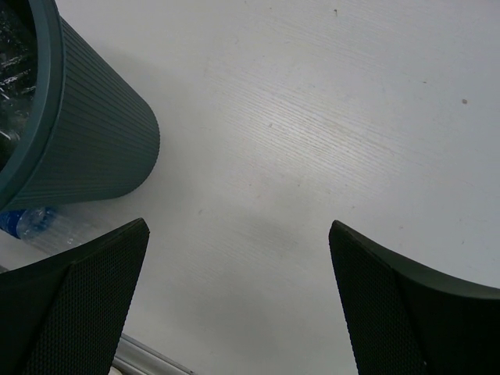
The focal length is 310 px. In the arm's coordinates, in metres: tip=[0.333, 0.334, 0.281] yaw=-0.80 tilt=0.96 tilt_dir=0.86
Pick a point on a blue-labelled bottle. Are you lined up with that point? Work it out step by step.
Blue-labelled bottle: pixel (27, 221)
Where the gripper would land if lowered straight down: (270, 217)
Offset right in the image ~ -0.313 m
Offset up in the image ~ -0.008 m
Image right, in the arm's axes = (cos(yaw), sin(yaw)) = (cos(-0.80), sin(-0.80)) = (0.697, -0.717)
Image up, in the arm's axes = (-sin(yaw), cos(yaw)) = (0.717, 0.697)
Move = offset right * image right + offset up * image up = -0.313 * (0.697, -0.717) + (-0.008) * (0.717, 0.697) = (-0.224, 0.219) m
New position = tip + move = (0.333, 0.334) + (-0.224, 0.219) = (0.109, 0.553) m
Length of the move = sqrt((-0.224)**2 + 0.219**2) = 0.313 m
Lined up (within 0.02 m)? 0.313 >= 0.02, so no
